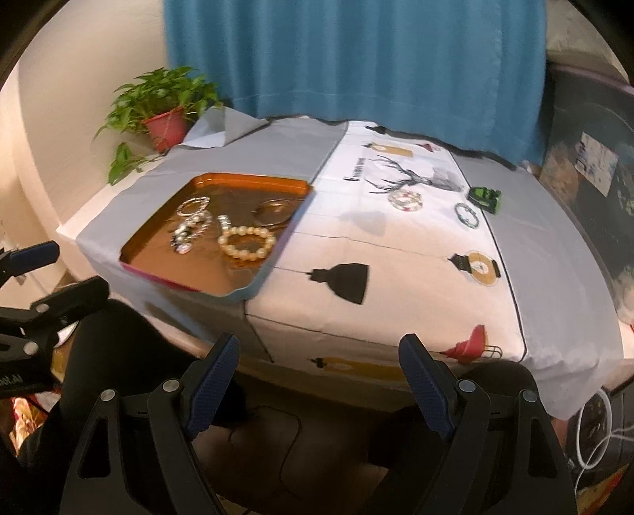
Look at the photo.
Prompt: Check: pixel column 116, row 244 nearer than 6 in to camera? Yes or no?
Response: No

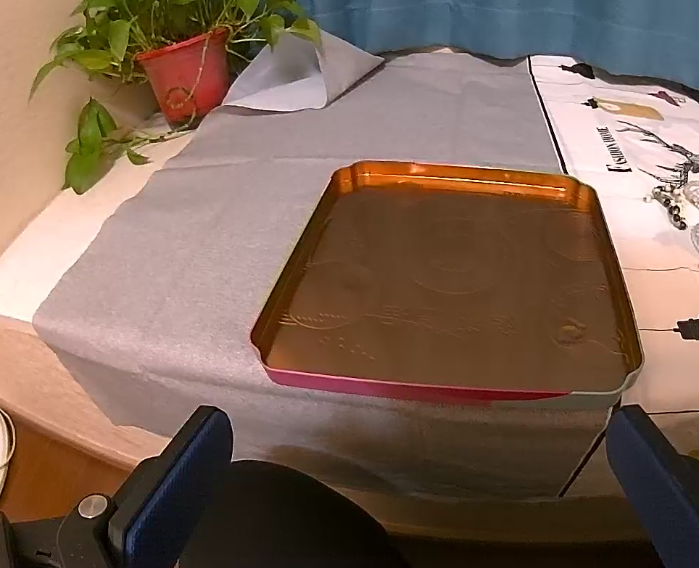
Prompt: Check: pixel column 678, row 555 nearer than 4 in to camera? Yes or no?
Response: Yes

